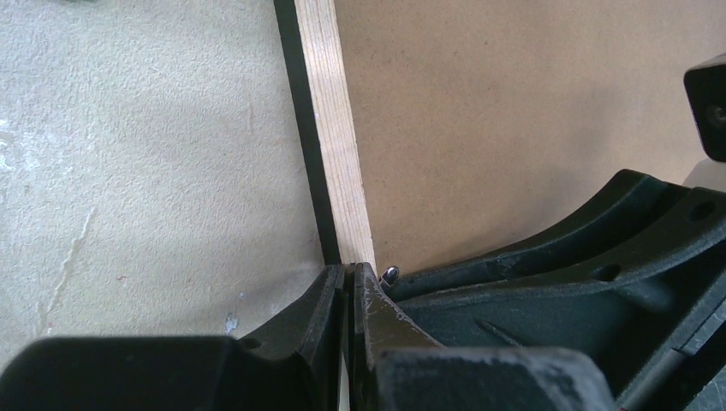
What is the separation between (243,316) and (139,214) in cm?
5.6

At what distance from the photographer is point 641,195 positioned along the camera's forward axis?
0.147 m

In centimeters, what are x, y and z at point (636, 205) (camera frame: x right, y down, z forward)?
(10.9, -0.1, 14.8)

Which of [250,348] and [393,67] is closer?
[250,348]

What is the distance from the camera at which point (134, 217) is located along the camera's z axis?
4.97 inches

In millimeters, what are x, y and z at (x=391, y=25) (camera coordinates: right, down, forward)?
(10, -82, 163)

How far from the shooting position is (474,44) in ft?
0.607

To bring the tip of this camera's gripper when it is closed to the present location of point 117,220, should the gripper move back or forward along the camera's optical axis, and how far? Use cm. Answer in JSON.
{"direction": "back", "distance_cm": 2.4}

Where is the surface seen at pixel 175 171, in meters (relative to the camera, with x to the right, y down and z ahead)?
(-0.069, -0.013, 0.130)

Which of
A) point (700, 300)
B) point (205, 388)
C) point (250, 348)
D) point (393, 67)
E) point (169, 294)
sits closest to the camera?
point (205, 388)

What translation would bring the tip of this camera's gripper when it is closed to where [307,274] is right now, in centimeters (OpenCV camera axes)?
(-1.9, 0.4, 1.3)

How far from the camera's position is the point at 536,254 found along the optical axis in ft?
0.511

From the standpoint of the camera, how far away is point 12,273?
11.3cm

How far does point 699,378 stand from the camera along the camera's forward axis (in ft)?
0.382

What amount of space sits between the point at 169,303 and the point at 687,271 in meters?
0.177

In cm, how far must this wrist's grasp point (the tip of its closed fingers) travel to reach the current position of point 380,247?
2.6

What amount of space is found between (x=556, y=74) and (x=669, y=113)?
138 millimetres

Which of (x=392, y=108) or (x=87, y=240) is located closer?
(x=87, y=240)

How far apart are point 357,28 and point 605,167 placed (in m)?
0.200

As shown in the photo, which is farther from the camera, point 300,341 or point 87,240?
point 87,240

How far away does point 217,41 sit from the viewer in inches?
5.15

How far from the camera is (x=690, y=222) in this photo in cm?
11.5

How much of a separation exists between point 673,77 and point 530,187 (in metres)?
0.175

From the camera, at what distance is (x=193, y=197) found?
5.29 inches

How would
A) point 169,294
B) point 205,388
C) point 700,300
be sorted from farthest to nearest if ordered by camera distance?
point 169,294 > point 700,300 > point 205,388

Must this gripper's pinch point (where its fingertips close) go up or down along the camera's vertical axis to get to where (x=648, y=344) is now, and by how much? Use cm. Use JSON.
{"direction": "down", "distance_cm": 1.9}

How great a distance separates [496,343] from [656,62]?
258mm
